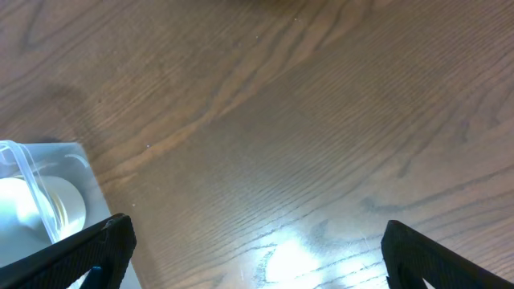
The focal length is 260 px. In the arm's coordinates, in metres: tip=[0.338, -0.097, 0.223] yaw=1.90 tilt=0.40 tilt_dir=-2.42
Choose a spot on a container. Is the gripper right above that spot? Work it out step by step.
Container: pixel (52, 201)
Where the gripper would land: (285, 159)
Offset right in the image ≈ -0.244 m
Offset up in the image ≈ -0.040 m
Image right, in the arm's axes = (cos(yaw), sin(yaw)) = (cos(1.90), sin(1.90)) = (-0.323, 0.946)
Image up, in the arm's axes = (-sin(yaw), cos(yaw)) = (-0.946, -0.323)
Move = offset right · image right + offset up · image up = -0.244 · (-0.323, 0.946) + (-0.040) · (-0.946, -0.323) = (0.117, -0.218) m
Target = tip + move = (0.338, -0.097) + (0.117, -0.218) = (0.455, -0.315) m
Length of the move = √(0.117² + (-0.218)²) = 0.247 m
Lined up (within 0.02 m)? 0.247 ≥ 0.02, so no
